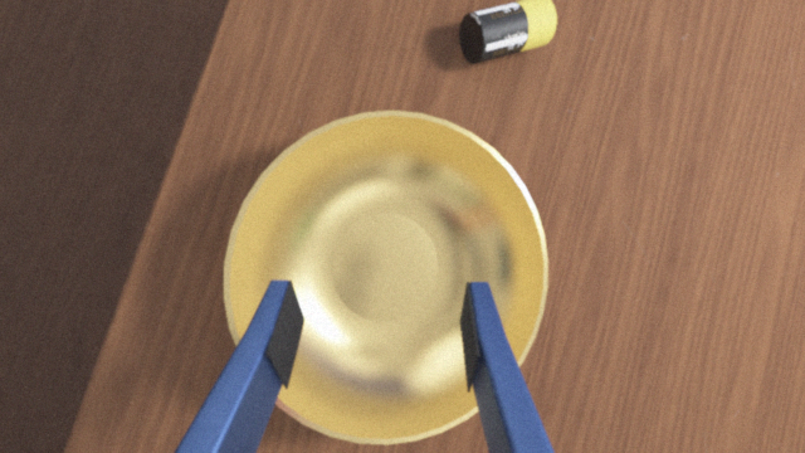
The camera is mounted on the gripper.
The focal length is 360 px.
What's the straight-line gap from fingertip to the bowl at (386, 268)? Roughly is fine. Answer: Distance from the fingertips to the bowl: 0.13 meters.
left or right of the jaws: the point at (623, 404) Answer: Relative to the gripper, the point at (623, 404) is on the right.
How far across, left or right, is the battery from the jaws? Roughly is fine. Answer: The TCP must translate sideways to align with the battery, by 0.07 meters right.
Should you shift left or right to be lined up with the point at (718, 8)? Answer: To line up with the point at (718, 8), the gripper must shift right.
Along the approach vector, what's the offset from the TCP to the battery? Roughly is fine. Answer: Moving straight along its axis, the tool tip reaches the level of the battery after 0.20 meters.
